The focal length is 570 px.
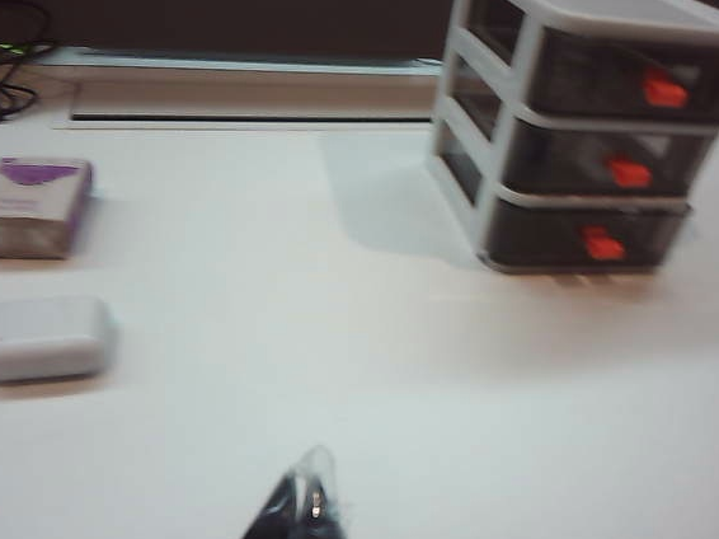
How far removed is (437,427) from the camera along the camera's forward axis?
0.268 m

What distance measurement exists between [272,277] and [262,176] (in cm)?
12.7

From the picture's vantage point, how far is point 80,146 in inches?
17.49

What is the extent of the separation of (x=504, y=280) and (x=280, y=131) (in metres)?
0.250

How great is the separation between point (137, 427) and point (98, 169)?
239 mm

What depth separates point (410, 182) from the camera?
460 millimetres

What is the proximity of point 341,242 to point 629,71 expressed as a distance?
19.2cm

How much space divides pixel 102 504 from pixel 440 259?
0.779ft

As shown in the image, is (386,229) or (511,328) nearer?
(511,328)

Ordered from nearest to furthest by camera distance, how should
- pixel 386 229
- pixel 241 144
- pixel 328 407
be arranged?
pixel 328 407 < pixel 386 229 < pixel 241 144

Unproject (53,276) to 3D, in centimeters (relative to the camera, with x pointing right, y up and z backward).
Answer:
(-16.9, -0.4, -32.1)

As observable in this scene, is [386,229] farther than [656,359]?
Yes

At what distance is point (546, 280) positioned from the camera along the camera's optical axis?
14.64 inches

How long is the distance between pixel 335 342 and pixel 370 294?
0.047 metres

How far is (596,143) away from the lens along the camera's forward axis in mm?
324

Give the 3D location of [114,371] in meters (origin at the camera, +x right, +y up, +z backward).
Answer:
(-0.115, -0.048, -0.272)

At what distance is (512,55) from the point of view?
34.2 centimetres

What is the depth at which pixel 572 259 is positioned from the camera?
373 millimetres

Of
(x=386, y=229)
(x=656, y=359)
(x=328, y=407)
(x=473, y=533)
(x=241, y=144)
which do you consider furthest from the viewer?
(x=241, y=144)

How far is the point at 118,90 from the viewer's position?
537 millimetres

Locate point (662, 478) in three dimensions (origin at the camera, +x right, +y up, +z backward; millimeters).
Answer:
(135, -93, -260)

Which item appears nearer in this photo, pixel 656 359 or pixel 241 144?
pixel 656 359

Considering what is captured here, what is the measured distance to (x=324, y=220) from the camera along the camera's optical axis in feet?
1.314
